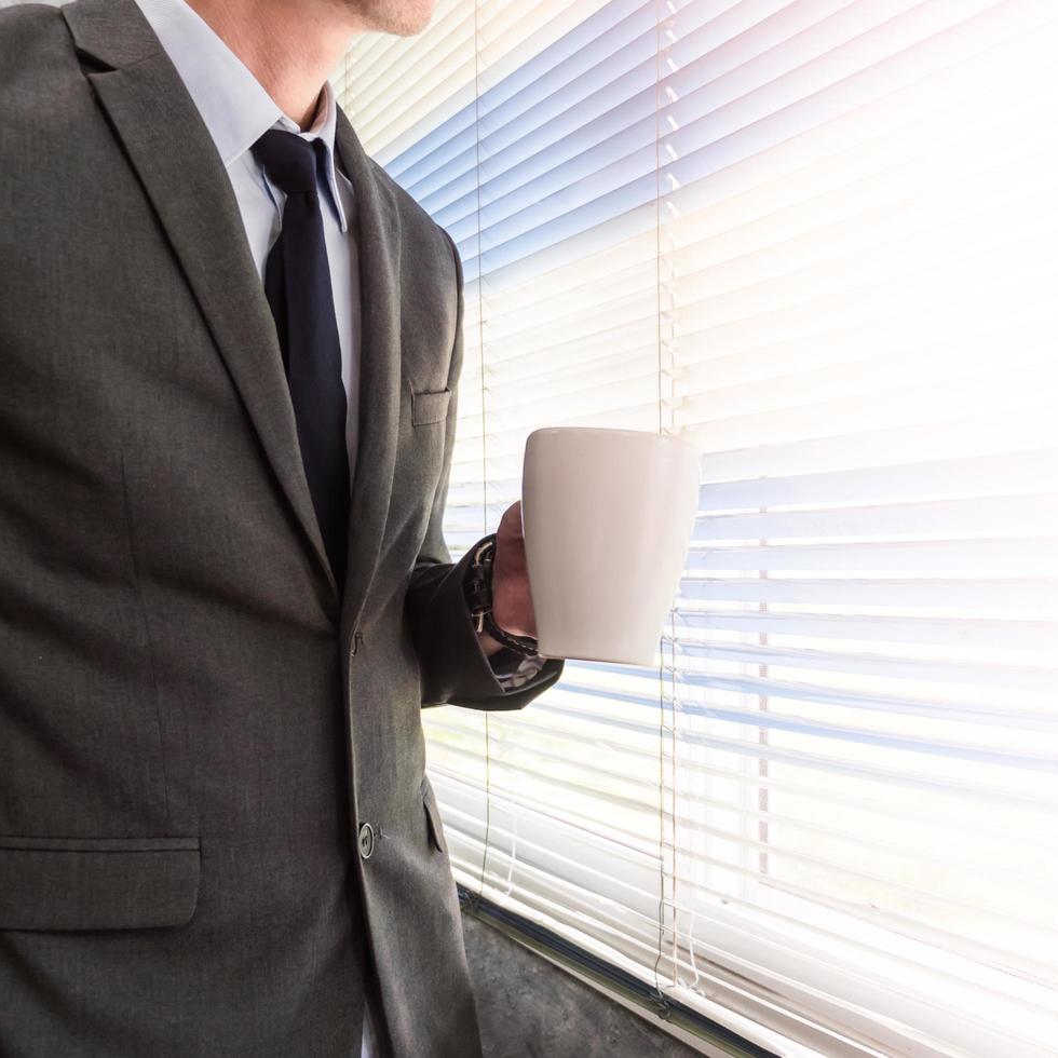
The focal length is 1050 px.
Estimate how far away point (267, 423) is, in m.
0.533
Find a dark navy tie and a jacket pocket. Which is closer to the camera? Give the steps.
Dark navy tie: at (310, 328), depth ≈ 58.7 cm
Jacket pocket: at (41, 881), depth ≈ 49.8 cm
Depths: 49.8 < 58.7
Closer: jacket pocket
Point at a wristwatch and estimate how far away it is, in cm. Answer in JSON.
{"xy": [484, 600], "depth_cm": 63.6}
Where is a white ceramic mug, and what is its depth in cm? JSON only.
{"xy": [605, 538], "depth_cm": 49.5}
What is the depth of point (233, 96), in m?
0.601
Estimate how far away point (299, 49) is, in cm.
63.9
